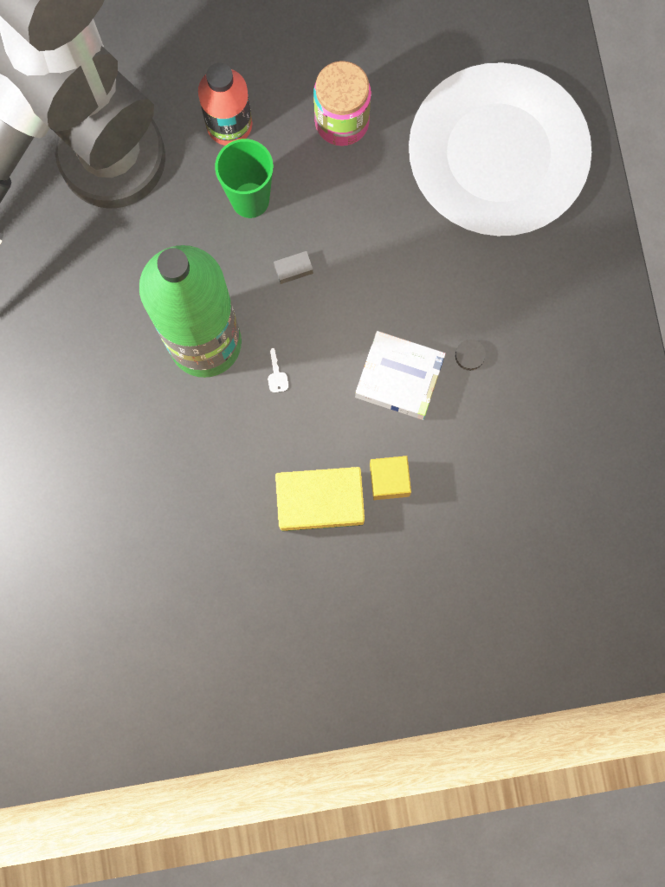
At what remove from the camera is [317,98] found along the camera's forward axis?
1509 millimetres

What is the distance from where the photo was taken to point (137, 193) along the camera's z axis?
1.558 metres

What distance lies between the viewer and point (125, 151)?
1.465 meters

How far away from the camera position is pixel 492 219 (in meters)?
1.566

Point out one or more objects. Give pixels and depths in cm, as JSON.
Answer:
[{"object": "box", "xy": [400, 375], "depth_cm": 151.7}, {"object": "cube", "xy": [390, 477], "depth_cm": 148.3}]

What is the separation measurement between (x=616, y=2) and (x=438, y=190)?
123.3 centimetres

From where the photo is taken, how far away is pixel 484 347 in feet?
5.091

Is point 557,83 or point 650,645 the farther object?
point 557,83

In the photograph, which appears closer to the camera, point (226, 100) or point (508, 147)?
point (226, 100)

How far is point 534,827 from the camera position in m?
2.309

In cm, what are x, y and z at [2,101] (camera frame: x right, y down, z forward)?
(-33.6, -34.7, 131.2)

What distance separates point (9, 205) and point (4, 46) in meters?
0.333

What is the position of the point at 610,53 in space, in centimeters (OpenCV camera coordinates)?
(54.9, -77.2, 255.5)

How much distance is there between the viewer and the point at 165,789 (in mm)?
1325

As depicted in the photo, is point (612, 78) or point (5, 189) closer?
point (5, 189)

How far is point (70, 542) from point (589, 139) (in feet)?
2.596

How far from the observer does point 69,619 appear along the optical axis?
1500mm

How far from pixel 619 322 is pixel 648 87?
1165mm
